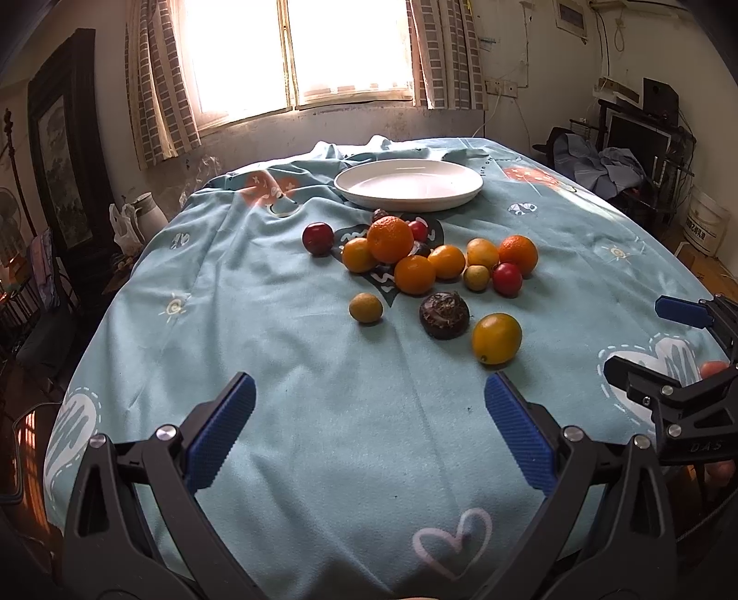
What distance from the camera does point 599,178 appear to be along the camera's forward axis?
2.624ft

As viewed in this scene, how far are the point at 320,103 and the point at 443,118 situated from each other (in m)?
0.58

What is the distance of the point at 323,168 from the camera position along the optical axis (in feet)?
1.81

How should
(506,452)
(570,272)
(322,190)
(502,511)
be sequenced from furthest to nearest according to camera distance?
1. (322,190)
2. (570,272)
3. (506,452)
4. (502,511)

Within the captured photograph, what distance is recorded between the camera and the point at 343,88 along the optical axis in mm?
1016

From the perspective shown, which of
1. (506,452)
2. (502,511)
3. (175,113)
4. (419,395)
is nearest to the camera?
(502,511)

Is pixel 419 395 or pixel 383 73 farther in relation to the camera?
pixel 383 73

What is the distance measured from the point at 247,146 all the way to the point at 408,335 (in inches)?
50.30

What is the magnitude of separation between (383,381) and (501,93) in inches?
59.73

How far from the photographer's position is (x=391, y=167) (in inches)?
21.57

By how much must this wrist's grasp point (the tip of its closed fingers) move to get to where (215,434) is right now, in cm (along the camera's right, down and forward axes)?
(-4.9, 1.1, -5.8)

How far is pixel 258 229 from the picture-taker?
390 millimetres

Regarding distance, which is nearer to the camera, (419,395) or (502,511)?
(502,511)

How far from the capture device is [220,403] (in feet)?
0.27

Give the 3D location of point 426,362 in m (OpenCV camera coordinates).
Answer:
(0.044, 0.053, 0.210)

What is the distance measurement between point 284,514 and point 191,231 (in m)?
0.43

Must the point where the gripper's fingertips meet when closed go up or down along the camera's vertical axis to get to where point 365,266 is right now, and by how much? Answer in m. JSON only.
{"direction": "up", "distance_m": 0.062}

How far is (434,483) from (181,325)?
286 mm

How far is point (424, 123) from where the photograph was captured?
45.64 inches

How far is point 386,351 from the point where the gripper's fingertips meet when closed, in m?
0.10

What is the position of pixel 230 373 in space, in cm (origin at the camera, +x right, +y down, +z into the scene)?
(-11.7, 6.8, 21.2)

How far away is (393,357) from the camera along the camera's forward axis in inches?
8.55

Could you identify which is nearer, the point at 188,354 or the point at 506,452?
the point at 506,452

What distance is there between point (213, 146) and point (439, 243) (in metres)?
1.26

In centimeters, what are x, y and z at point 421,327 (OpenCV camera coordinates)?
(4.5, 2.9, 23.8)

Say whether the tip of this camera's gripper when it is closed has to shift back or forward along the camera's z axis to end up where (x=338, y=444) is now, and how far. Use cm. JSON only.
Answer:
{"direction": "forward", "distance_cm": 2.8}

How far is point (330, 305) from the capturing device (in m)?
0.27
